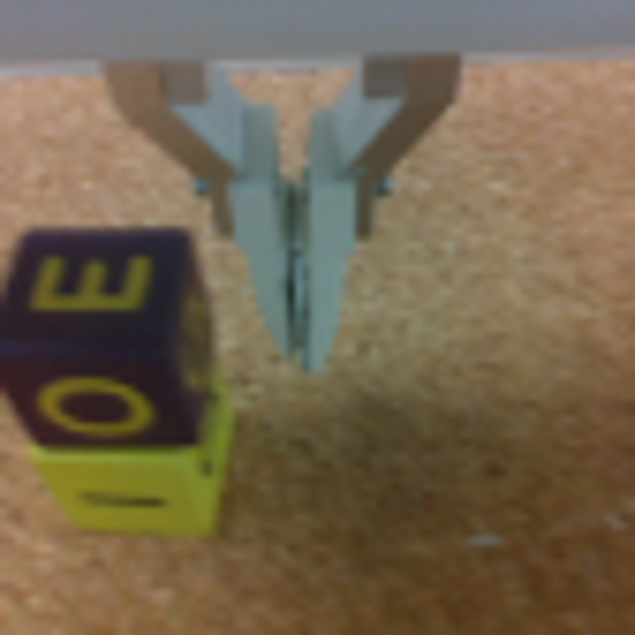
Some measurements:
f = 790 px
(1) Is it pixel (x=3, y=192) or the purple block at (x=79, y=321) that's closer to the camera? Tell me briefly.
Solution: I'd say the purple block at (x=79, y=321).
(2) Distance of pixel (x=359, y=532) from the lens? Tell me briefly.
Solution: Roughly 0.189 metres from the viewpoint.
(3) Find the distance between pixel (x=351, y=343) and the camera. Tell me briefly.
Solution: 0.227 metres.
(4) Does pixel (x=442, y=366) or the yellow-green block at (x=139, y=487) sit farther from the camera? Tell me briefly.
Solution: My answer is pixel (x=442, y=366).
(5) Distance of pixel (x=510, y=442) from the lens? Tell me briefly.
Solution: I'd say 0.203 metres.
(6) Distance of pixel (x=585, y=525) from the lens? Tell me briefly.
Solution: Looks like 0.187 metres.
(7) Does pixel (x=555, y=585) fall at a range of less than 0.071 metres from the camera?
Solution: no
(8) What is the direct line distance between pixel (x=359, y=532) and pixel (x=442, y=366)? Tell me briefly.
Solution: I get 0.054 metres.
